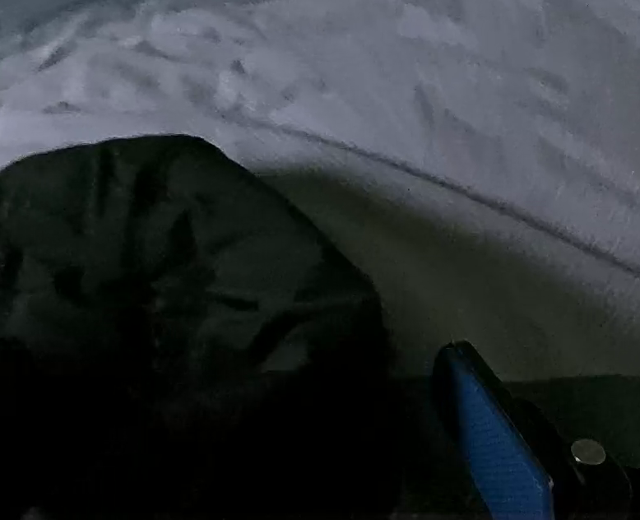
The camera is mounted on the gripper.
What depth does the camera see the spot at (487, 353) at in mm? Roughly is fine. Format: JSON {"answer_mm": 193}
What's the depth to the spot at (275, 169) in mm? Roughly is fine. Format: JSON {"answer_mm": 266}
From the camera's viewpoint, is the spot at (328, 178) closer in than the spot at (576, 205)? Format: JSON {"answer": false}
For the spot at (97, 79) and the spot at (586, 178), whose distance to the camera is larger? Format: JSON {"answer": "spot at (97, 79)"}
